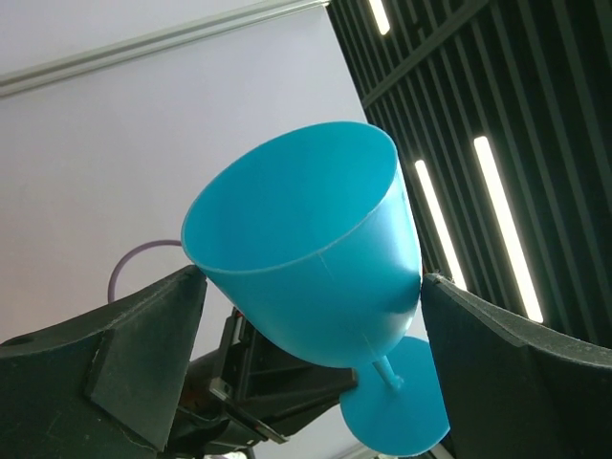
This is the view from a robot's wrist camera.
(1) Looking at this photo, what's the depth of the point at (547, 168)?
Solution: 1.768 m
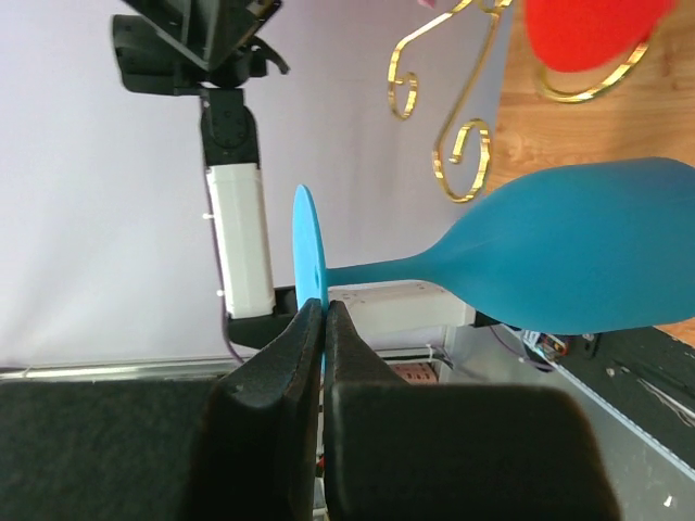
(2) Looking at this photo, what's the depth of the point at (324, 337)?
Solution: 0.118 m
